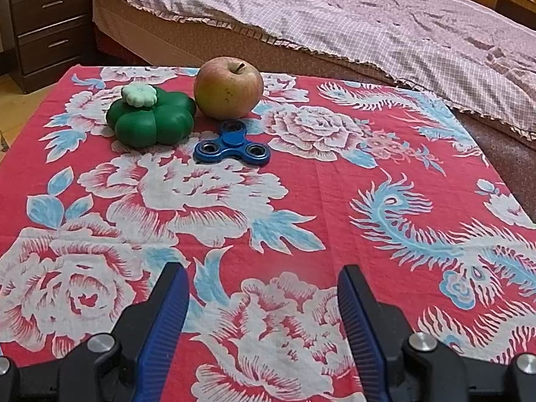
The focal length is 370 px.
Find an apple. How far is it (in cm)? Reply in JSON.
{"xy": [227, 86], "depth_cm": 36.7}
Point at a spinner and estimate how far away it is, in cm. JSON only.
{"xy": [232, 150], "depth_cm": 35.7}
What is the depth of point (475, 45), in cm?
105.4
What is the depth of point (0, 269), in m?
0.226
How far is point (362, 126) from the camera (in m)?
0.438
